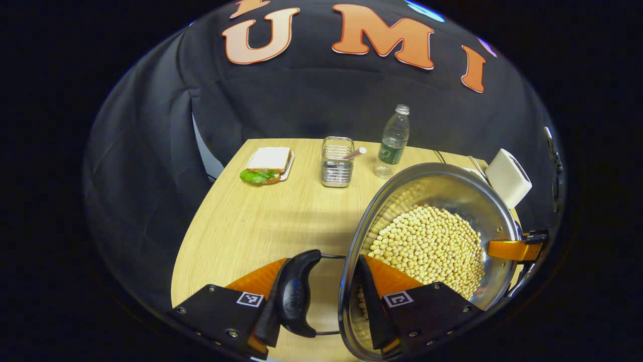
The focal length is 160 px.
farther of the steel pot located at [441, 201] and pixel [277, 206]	pixel [277, 206]
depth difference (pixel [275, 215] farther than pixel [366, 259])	244 millimeters
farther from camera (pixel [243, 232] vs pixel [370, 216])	pixel [243, 232]
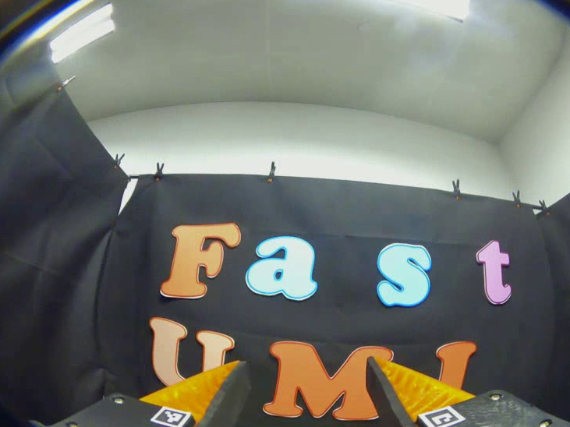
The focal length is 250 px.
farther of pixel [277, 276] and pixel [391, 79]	pixel [391, 79]
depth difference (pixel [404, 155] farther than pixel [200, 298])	751 millimeters
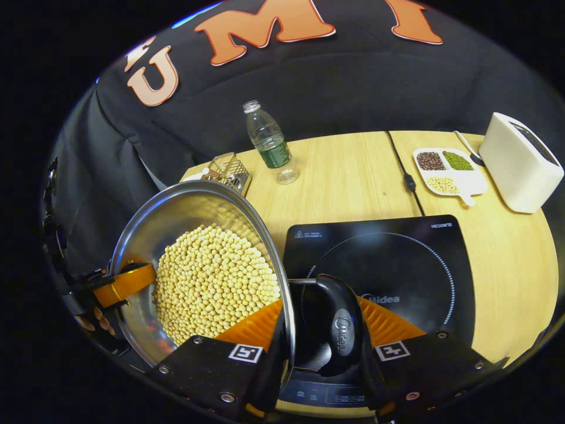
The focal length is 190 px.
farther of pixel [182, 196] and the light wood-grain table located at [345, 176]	the light wood-grain table located at [345, 176]
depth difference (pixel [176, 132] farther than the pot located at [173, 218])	360 millimeters
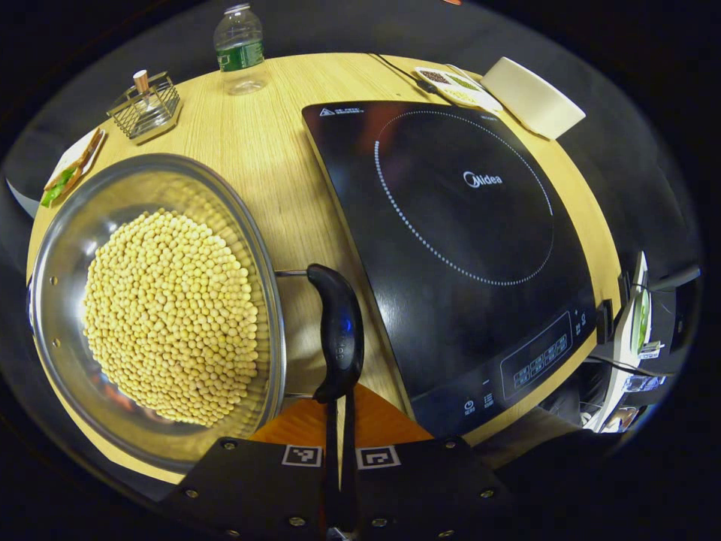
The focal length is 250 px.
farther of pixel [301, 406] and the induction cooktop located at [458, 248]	the induction cooktop located at [458, 248]
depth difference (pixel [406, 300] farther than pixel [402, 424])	59 millimeters
